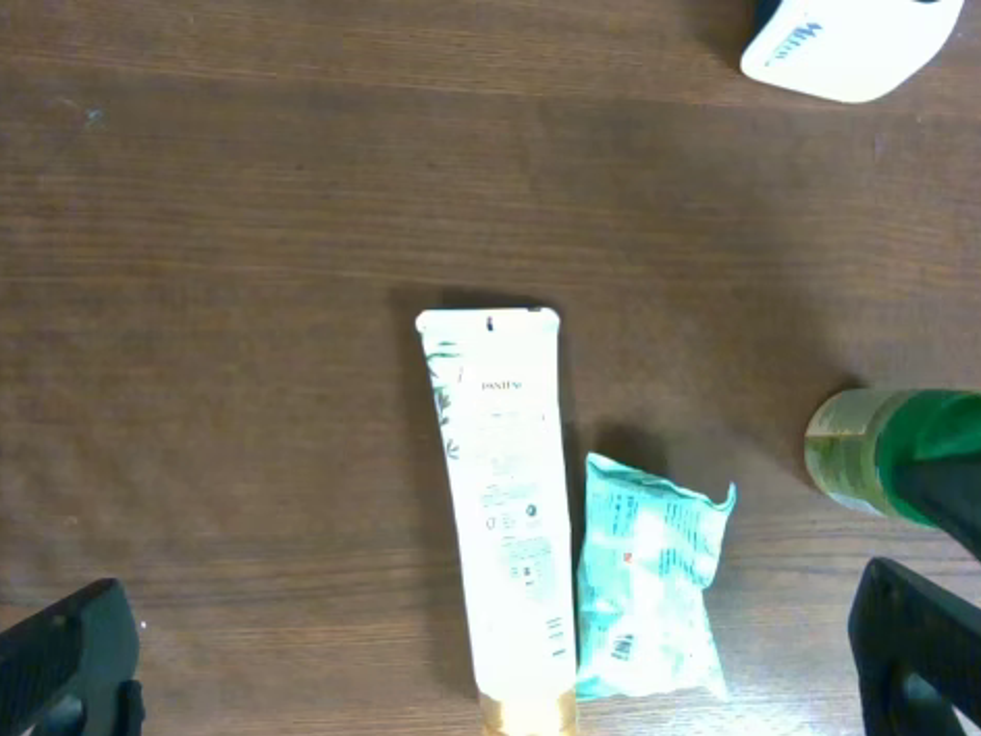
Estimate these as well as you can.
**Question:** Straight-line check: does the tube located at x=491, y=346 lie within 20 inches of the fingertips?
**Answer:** yes

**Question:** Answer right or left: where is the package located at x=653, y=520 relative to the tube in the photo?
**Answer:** right

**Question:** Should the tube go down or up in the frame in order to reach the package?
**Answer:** down

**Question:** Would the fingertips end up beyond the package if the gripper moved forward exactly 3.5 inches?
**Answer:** no

